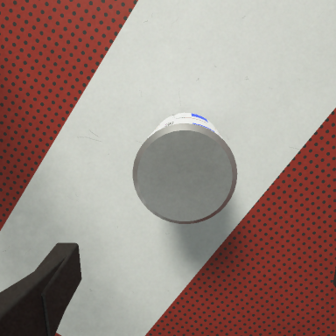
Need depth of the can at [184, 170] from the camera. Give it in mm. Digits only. 201
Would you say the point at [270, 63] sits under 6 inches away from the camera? nope
